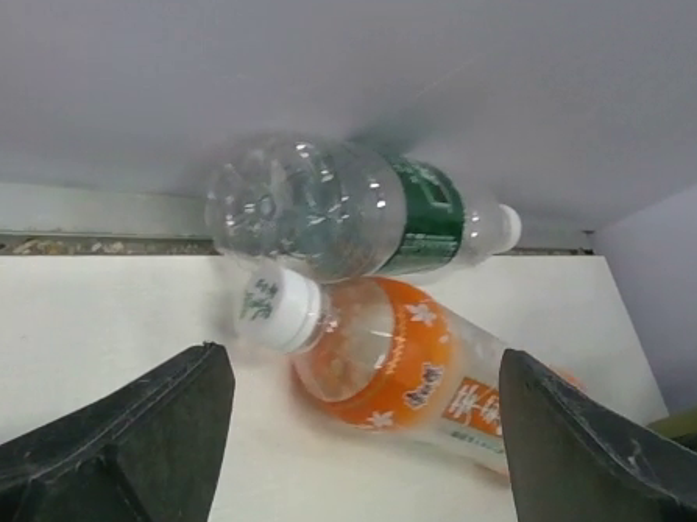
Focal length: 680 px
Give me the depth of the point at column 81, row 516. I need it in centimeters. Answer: It's 8.1 cm away.
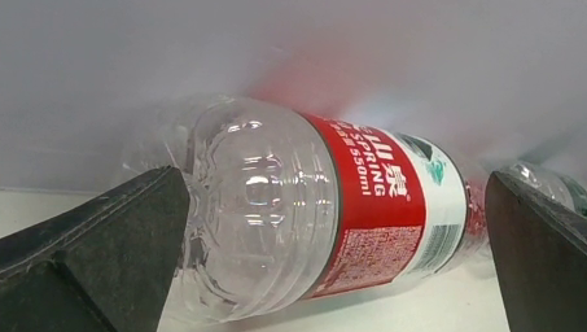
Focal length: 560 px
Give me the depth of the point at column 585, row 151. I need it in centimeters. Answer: It's 43.8 cm away.
